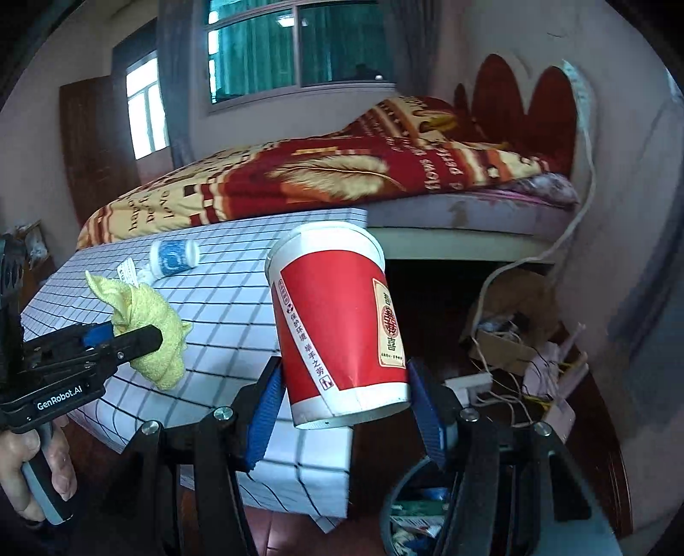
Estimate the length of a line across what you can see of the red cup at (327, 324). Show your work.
True size ~ 4.9 cm
Endpoints: (278, 333), (394, 312)
Size in the image = sqrt((394 - 278)**2 + (333 - 312)**2) = 118 px
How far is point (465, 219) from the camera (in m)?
0.63
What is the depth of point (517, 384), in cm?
62.8
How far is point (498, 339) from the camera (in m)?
0.66
